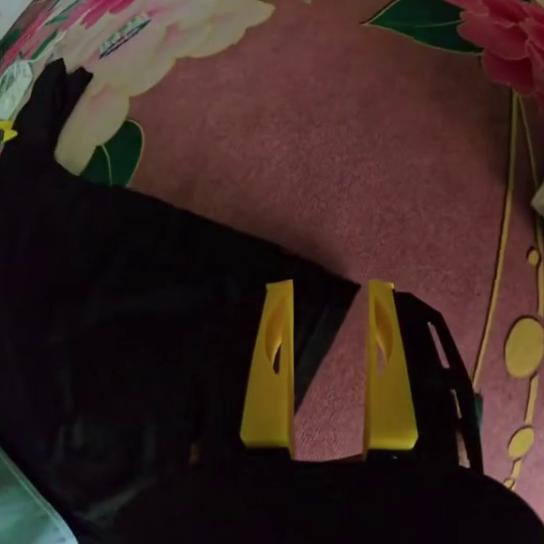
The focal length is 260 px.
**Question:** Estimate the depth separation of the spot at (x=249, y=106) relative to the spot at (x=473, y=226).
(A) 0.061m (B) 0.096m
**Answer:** A

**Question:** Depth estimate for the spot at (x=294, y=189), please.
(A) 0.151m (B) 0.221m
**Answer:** B

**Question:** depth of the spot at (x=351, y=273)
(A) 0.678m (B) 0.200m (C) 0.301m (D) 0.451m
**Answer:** B

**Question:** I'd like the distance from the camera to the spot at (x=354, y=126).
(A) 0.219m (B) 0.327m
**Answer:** A

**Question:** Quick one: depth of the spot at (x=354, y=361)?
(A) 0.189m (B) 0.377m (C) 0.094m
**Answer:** A

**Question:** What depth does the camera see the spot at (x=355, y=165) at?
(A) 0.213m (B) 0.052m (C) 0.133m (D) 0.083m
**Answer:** A

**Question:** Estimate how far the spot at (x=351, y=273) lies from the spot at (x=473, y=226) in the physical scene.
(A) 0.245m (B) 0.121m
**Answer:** B

